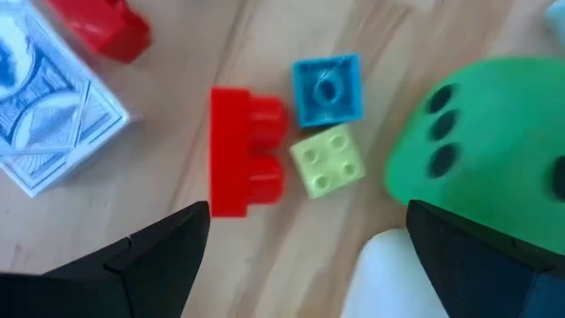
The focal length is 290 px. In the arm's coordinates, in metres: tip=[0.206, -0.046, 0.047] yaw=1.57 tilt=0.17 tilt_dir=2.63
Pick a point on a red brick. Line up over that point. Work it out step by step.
Red brick: at (243, 164)
Where the gripper would land: (293, 173)
Gap right in the picture ≈ -0.027 m
Gap up in the picture ≈ 0.012 m
Picture right, in the arm's axes = (cos(yaw), sin(yaw)) = (cos(1.57), sin(1.57)) = (0.001, 1.000)
Picture up, in the arm's axes = (-sin(yaw), cos(yaw)) = (-1.000, 0.001)
Move = gap right × picture right + gap up × picture up = -0.027 × (0.001, 1.000) + 0.012 × (-1.000, 0.001) = (-0.012, -0.027) m
Goal = tip + move = (0.206, -0.046) + (-0.012, -0.027) = (0.194, -0.073) m
Length of the move = √((-0.012)² + (-0.027)²) = 0.030 m
Lined up before moving (within 0.02 m)? 0.030 ≥ 0.02, so no
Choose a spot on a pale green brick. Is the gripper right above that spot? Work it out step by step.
Pale green brick: at (327, 162)
Where the gripper would land: (293, 173)
Gap right in the picture ≈ 0.016 m
Gap up in the picture ≈ 0.010 m
Picture right, in the arm's axes = (cos(yaw), sin(yaw)) = (cos(1.57), sin(1.57)) = (0.001, 1.000)
Picture up, in the arm's axes = (-sin(yaw), cos(yaw)) = (-1.000, 0.001)
Move = gap right × picture right + gap up × picture up = 0.016 × (0.001, 1.000) + 0.010 × (-1.000, 0.001) = (-0.010, 0.016) m
Goal = tip + move = (0.206, -0.046) + (-0.010, 0.016) = (0.196, -0.030) m
Length of the move = √((-0.010)² + 0.016²) = 0.019 m
Lined up (within 0.02 m)? 0.019 < 0.02, so yes
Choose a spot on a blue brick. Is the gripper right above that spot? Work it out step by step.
Blue brick: at (327, 89)
Where the gripper would land: (293, 173)
Gap right in the picture ≈ 0.015 m
Gap up in the picture ≈ 0.047 m
Picture right, in the arm's axes = (cos(yaw), sin(yaw)) = (cos(1.57), sin(1.57)) = (0.001, 1.000)
Picture up, in the arm's axes = (-sin(yaw), cos(yaw)) = (-1.000, 0.001)
Move = gap right × picture right + gap up × picture up = 0.015 × (0.001, 1.000) + 0.047 × (-1.000, 0.001) = (-0.047, 0.015) m
Goal = tip + move = (0.206, -0.046) + (-0.047, 0.015) = (0.159, -0.031) m
Length of the move = √((-0.047)² + 0.015²) = 0.049 m
Lined up (within 0.02 m)? 0.049 ≥ 0.02, so no
